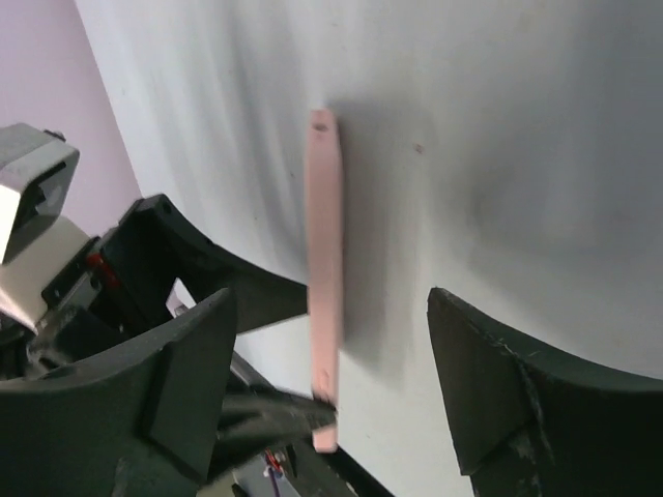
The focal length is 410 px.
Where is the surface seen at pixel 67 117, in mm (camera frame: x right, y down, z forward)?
(-397, -198, 593)

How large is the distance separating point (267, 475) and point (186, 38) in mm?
552

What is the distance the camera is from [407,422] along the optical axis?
23.7 cm

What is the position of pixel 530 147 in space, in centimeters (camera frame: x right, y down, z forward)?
(6.0, -3.2, 12.3)

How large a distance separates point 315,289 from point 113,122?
0.612 metres

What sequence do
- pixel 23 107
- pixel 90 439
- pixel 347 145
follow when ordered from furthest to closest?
1. pixel 23 107
2. pixel 347 145
3. pixel 90 439

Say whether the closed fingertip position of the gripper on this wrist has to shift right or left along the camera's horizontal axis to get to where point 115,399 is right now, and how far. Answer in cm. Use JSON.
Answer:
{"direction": "left", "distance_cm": 3.6}

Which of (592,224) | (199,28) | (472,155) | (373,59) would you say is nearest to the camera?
(592,224)

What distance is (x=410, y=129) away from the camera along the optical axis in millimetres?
158

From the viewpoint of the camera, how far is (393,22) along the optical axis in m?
0.147

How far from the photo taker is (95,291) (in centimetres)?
18.9

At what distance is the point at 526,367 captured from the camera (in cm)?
7.7

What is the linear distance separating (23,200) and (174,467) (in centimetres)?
11.3

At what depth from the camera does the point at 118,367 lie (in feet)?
0.257

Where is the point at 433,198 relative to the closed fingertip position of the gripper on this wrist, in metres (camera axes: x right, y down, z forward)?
(0.040, -0.038, 0.012)

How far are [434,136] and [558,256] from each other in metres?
0.060

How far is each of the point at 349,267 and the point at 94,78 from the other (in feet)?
1.940

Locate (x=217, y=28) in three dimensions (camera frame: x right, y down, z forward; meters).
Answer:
(-0.075, -0.140, 0.252)

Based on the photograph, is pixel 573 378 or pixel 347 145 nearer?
pixel 573 378

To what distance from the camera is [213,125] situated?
309 mm

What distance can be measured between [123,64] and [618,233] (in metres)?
0.504

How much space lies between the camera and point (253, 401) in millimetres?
174

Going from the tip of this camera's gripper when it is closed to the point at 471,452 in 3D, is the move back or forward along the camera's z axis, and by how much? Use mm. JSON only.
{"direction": "back", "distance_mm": 48}

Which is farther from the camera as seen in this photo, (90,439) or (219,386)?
(219,386)

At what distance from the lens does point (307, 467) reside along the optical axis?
1.379 feet

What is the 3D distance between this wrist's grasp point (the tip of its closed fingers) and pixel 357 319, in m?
0.095

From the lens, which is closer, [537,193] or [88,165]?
[537,193]
